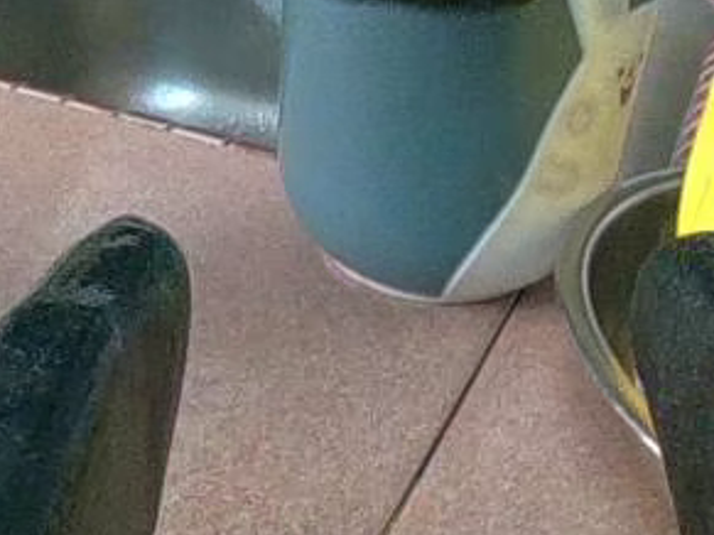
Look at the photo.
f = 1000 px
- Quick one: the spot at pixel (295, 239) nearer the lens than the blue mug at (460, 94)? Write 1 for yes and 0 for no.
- 0
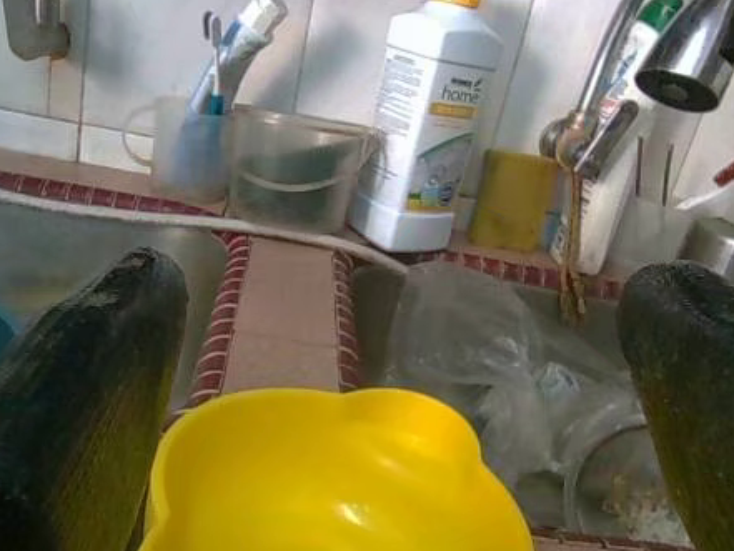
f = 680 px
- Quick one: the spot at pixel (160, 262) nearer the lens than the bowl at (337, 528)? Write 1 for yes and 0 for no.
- 1
